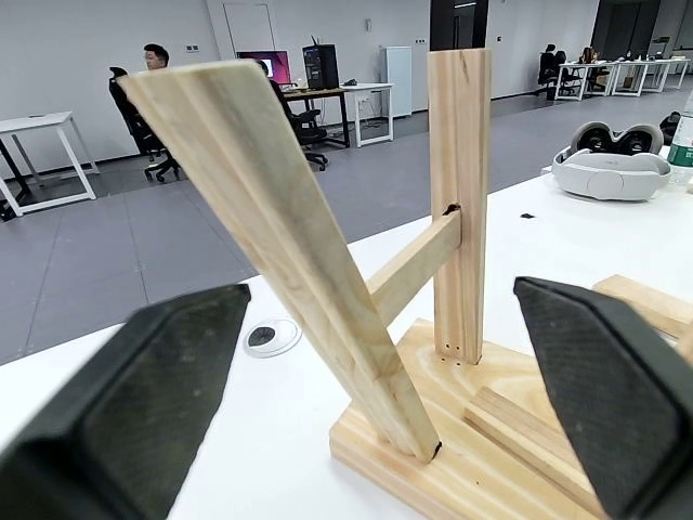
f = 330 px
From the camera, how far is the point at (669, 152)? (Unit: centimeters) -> 68.7 centimeters
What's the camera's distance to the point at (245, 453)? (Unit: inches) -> 9.7 inches
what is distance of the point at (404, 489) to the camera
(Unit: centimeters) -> 20.5 centimeters
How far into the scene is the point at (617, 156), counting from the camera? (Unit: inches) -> 24.2 inches
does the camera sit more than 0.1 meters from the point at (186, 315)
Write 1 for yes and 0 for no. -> 0
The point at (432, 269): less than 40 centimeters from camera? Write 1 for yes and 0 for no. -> 1
